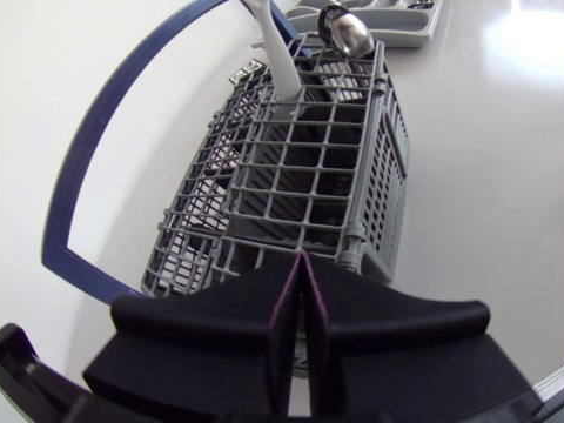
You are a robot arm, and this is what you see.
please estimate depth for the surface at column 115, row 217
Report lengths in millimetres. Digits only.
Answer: 579
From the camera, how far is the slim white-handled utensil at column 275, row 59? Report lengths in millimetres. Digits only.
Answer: 148
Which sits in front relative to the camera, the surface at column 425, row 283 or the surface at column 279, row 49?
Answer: surface at column 279, row 49
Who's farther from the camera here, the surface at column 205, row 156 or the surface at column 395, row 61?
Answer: surface at column 395, row 61
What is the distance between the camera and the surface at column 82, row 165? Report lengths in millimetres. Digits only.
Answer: 78
